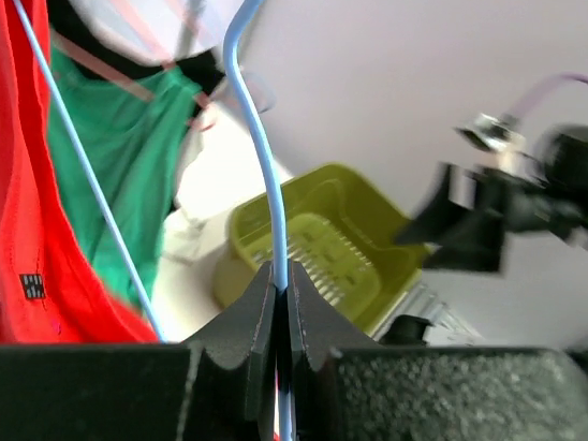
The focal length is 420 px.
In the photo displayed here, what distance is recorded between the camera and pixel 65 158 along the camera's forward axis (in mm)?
620

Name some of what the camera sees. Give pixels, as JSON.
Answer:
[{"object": "hanger", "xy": [253, 136]}]

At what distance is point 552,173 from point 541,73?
363mm

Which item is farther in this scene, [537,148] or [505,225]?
[537,148]

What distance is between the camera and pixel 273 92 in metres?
1.069

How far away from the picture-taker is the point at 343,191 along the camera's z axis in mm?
905

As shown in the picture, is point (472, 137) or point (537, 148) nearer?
point (472, 137)

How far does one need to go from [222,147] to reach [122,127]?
427 millimetres

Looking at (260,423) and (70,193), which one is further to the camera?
(70,193)

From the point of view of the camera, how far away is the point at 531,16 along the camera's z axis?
70.4 cm

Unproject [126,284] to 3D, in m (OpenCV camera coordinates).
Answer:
(-0.253, 0.097, 0.628)

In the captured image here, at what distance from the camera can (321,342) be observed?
0.255 ft

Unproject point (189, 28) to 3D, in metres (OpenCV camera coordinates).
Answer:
(-0.165, -0.303, 0.657)

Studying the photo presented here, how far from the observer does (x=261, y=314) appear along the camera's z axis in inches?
3.69

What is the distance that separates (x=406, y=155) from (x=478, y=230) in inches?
20.24

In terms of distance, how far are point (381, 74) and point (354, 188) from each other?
24.7 centimetres

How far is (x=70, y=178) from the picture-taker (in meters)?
0.627

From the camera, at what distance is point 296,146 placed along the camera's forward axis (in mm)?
1083
